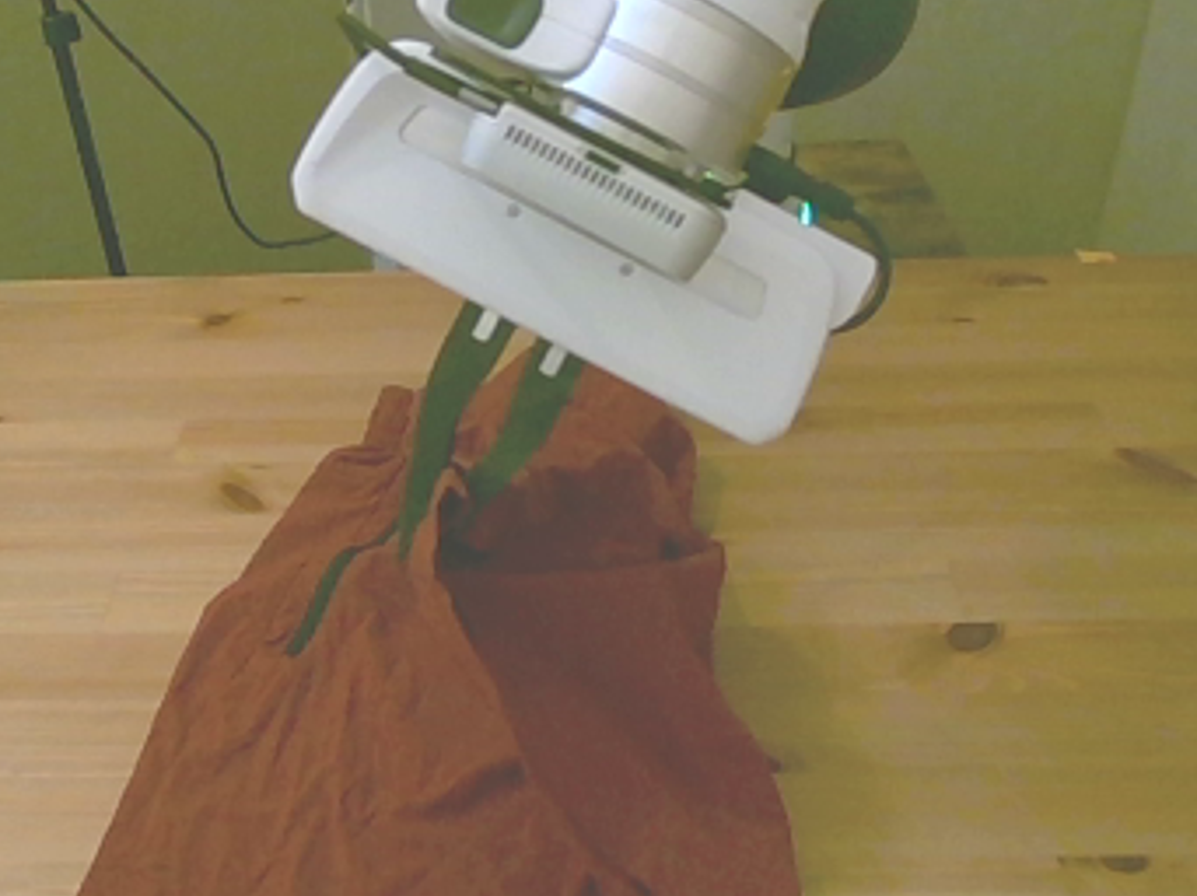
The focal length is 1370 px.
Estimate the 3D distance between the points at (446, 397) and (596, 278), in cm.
7.1
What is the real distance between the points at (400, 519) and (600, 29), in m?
0.192
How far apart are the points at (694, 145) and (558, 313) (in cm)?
7.7
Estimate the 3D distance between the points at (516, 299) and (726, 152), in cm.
9.1
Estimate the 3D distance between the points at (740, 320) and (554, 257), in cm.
7.0
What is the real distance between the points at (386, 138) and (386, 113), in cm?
0.9
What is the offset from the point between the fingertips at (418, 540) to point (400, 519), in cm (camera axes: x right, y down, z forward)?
-0.6, -0.9, -1.2
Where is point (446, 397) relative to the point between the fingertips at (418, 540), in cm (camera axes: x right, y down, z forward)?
1.2, -5.5, -1.7
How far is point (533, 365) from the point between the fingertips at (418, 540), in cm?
8.3
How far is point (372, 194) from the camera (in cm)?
49.3
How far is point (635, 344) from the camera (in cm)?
49.1
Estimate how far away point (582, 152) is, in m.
0.474
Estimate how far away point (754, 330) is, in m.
0.488
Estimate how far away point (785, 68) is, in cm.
47.6
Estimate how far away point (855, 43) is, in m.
0.568
